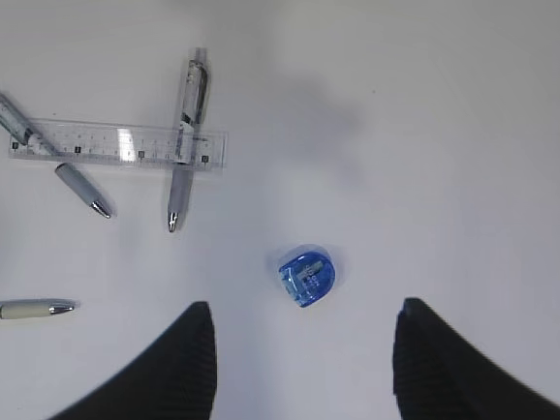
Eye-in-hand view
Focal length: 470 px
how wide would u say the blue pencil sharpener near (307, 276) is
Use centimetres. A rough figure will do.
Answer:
4 cm
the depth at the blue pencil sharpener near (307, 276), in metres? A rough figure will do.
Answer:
0.36 m
